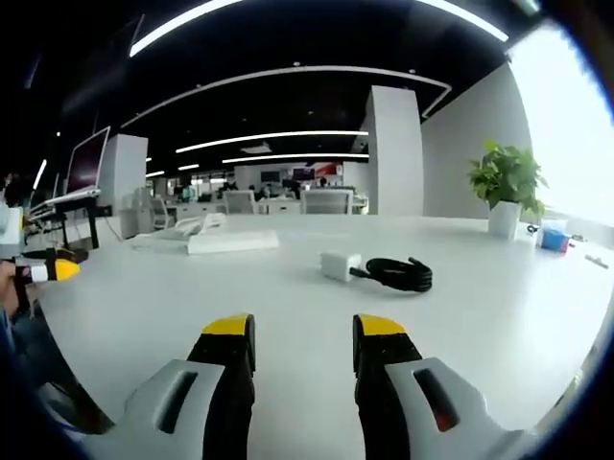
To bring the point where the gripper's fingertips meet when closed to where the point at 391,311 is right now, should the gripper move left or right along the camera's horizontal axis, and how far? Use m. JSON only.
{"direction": "right", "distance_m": 0.077}

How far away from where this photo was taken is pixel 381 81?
2.353m

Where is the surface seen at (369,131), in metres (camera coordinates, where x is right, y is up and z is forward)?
(1.058, 1.625, 2.971)

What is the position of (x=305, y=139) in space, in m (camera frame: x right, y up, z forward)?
(-0.008, 2.296, 4.805)

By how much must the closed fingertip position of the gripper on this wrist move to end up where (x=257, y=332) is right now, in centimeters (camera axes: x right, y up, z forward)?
(-5.4, -3.6, 3.3)

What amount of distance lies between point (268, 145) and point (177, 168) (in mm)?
2617

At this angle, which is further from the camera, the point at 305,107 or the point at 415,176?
the point at 305,107

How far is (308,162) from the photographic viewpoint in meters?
5.074

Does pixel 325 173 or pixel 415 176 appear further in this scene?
pixel 325 173

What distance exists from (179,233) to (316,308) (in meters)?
0.548

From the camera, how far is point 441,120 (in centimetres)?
264.8

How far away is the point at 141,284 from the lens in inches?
8.88

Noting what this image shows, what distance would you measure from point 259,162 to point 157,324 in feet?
17.589

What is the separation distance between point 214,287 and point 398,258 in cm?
32.5

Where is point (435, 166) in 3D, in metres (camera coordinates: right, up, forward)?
(2.419, 1.193, 3.120)

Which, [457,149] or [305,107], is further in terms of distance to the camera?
[305,107]

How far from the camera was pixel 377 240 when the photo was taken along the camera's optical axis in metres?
0.517

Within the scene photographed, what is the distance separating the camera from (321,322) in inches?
6.95

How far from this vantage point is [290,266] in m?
0.332

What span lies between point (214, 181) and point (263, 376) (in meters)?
5.502

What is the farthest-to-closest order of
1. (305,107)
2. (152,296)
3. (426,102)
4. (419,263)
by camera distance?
(305,107) → (426,102) → (419,263) → (152,296)

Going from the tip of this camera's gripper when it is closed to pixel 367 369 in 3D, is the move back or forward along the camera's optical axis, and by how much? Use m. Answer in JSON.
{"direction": "back", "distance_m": 0.066}

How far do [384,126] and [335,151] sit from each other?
94.02 inches

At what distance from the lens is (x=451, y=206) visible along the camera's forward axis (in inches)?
105.98

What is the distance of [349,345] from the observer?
0.140 m

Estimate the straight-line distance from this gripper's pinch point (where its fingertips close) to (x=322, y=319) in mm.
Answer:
62

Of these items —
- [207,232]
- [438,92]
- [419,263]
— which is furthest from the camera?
[438,92]
